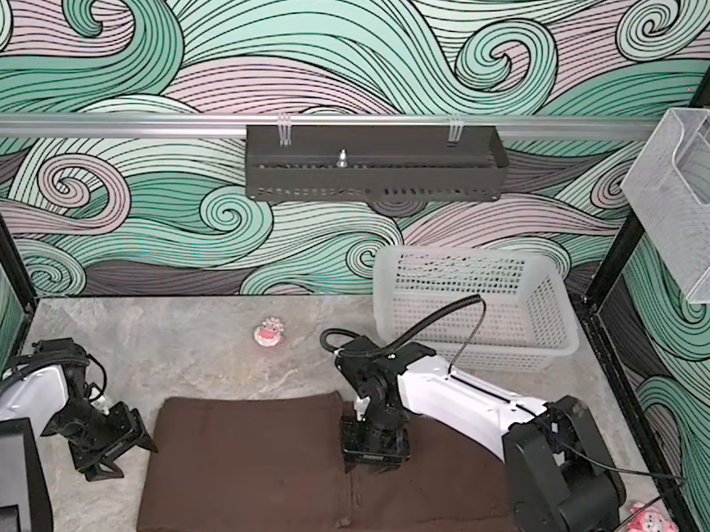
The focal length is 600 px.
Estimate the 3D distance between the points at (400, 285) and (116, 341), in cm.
59.2
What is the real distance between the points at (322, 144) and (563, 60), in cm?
39.0
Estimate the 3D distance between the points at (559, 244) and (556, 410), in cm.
75.1
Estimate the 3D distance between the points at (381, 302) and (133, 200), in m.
0.503
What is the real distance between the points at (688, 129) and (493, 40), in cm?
36.2
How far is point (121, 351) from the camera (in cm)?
116.6
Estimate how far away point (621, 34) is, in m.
0.889
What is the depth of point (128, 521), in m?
0.930
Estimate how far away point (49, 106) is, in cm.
97.4
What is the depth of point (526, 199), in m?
1.127
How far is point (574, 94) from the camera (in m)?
0.962
